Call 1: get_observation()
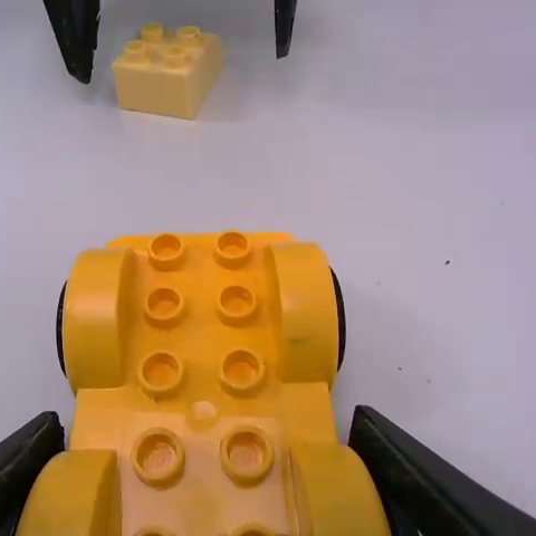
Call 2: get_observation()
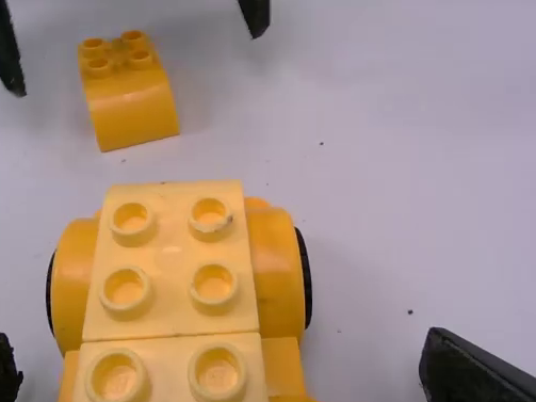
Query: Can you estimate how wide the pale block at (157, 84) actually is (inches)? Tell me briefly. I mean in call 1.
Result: Around 1.8 inches, I'd say.
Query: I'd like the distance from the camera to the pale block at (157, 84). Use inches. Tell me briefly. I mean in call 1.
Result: Somewhere near 6.8 inches.
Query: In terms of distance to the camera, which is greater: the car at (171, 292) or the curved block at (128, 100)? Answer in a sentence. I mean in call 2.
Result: The curved block is farther.
